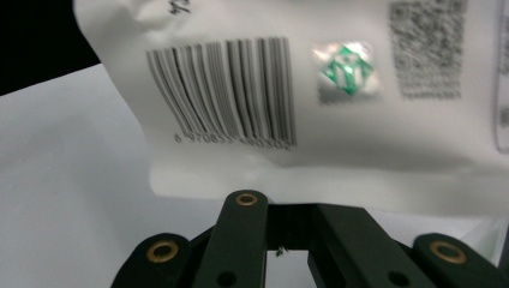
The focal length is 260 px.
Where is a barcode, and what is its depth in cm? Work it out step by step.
Pixel: (223, 81)
Opposite edges: (217, 42), (224, 136)
Size in pixels = √((224 − 217)² + (136 − 42)²) = 94 px
Physical size ≈ 2.7 cm
Depth = focal length × physical size ÷ size in pixels = 260 × 2.7 ÷ 94 = 7.5 cm
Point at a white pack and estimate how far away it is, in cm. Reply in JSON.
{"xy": [329, 101], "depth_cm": 6.3}
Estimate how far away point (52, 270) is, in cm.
14.9
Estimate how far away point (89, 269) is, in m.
0.15
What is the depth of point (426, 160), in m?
0.06
